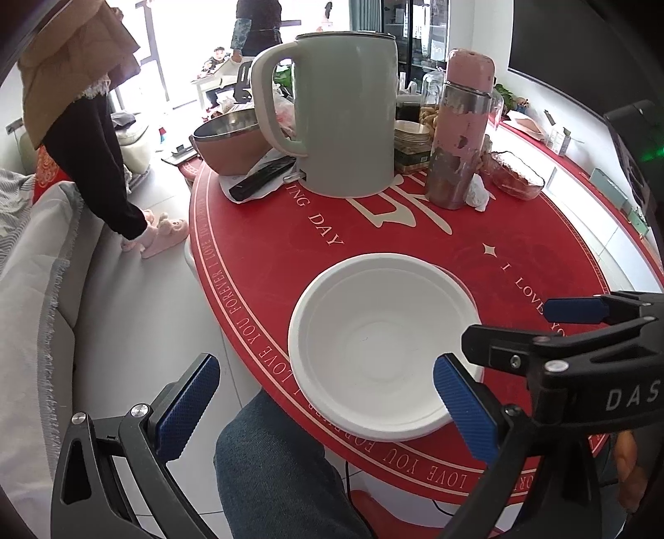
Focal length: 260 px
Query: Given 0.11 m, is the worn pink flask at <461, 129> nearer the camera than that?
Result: No.
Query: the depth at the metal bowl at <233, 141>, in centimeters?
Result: Depth: 33.3 cm.
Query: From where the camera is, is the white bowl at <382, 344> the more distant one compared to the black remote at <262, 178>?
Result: No.
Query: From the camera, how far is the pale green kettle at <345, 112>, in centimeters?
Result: Somewhere near 26.6 cm.
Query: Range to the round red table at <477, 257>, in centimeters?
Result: The camera is 27.7 cm from the round red table at <477, 257>.
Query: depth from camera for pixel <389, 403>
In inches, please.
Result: Roughly 6.4 in from the viewpoint.
